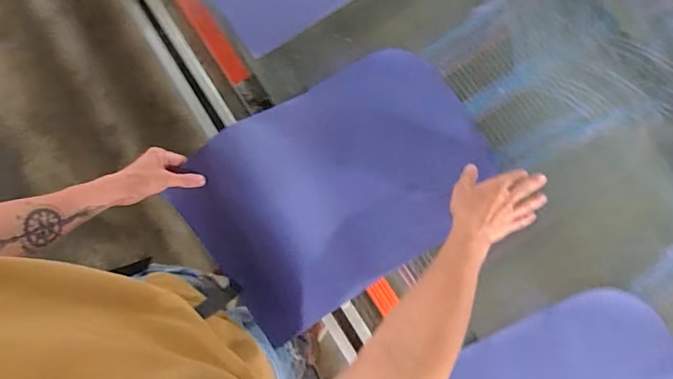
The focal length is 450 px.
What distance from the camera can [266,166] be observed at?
731 millimetres

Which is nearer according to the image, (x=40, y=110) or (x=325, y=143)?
(x=325, y=143)

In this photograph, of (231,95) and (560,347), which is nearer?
(560,347)

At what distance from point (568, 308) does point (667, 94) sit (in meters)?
0.400

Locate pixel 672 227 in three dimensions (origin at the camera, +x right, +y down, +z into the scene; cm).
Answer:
(52.6, 6.0, 71.2)

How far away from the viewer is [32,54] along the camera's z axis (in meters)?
1.759

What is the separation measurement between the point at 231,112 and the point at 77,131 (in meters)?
1.182

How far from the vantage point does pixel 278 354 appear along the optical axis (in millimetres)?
713

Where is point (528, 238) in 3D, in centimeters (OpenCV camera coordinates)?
(30.4, 7.7, 72.0)

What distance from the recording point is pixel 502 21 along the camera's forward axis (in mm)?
796

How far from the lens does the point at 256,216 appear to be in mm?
719

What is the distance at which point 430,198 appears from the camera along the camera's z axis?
0.729 m

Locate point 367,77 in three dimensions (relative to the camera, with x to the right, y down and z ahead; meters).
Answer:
(0.053, -0.191, 0.775)

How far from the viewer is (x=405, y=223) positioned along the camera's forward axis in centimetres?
72.1

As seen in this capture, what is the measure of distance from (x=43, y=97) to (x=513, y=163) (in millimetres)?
1729

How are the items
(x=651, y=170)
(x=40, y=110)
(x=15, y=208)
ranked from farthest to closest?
(x=40, y=110) → (x=651, y=170) → (x=15, y=208)

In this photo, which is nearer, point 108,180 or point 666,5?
point 108,180

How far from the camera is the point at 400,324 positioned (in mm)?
452

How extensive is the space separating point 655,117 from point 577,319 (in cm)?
36.2

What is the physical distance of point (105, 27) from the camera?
174.7 cm

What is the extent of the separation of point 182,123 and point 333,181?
43.69 inches

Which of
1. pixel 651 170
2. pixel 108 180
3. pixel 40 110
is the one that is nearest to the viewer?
pixel 108 180

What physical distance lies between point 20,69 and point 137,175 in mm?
1472
